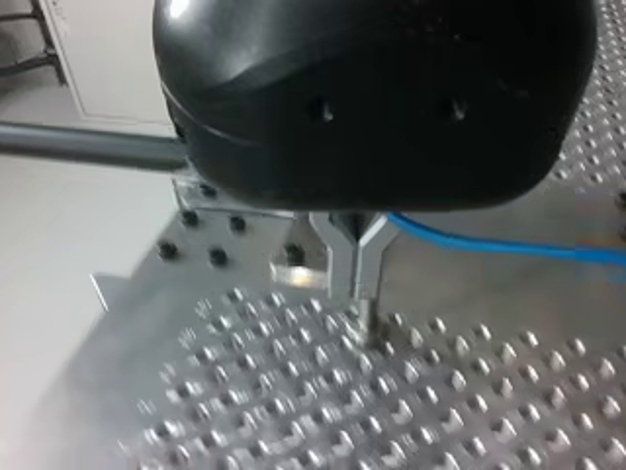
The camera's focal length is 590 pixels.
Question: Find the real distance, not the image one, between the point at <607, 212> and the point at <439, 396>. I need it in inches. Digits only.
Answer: 6.5

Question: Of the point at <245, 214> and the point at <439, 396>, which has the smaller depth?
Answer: point at <439, 396>

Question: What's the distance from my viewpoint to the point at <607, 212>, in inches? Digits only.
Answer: 13.2

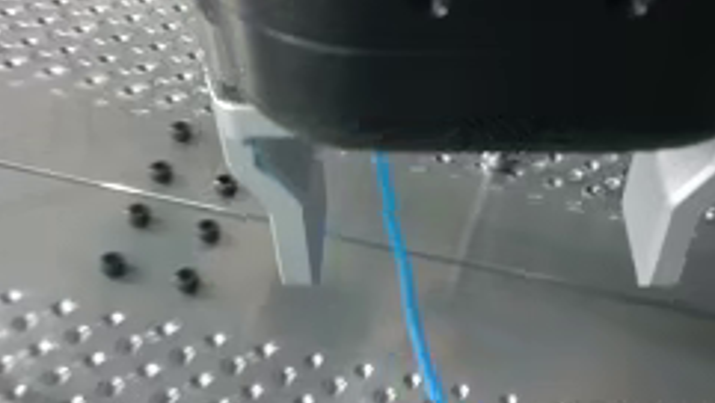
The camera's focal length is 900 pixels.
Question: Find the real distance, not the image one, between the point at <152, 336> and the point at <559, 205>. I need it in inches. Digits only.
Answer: 8.2

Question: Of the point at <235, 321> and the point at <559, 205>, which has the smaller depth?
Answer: point at <235, 321>

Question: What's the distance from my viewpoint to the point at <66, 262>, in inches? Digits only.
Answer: 14.8

